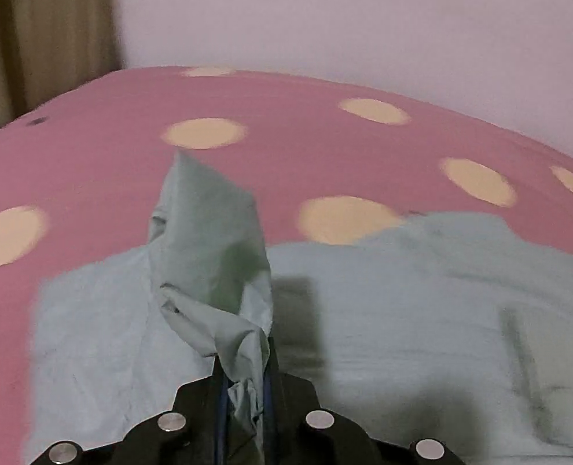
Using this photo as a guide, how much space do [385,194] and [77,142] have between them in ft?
1.498

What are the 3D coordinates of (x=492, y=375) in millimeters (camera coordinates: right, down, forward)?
(147, 95, 201)

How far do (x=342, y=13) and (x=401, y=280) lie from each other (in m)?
0.659

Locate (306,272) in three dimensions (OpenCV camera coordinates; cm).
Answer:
(1.5, 2.9, 26.0)

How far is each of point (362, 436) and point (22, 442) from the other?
0.752 ft

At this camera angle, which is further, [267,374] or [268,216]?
[268,216]

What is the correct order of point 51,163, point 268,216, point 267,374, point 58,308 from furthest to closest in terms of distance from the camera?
1. point 51,163
2. point 268,216
3. point 58,308
4. point 267,374

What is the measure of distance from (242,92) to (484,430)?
0.637 m

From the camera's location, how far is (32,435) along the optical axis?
0.518 ft

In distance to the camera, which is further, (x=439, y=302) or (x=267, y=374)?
(x=439, y=302)

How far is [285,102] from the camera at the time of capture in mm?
597

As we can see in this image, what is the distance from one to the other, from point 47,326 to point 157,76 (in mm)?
679

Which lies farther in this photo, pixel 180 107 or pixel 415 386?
pixel 180 107

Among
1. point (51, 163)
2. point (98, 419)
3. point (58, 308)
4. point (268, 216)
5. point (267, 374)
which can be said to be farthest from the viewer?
point (51, 163)

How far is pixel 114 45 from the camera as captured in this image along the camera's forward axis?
0.807 meters

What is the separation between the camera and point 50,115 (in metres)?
0.574

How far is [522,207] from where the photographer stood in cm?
40.2

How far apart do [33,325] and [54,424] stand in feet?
0.329

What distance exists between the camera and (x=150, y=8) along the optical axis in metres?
0.745

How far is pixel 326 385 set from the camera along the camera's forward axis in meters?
0.193

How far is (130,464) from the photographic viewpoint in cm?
5.3

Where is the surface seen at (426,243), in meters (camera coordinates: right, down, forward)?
(0.124, 0.008, 0.293)

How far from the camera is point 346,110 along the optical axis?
585mm
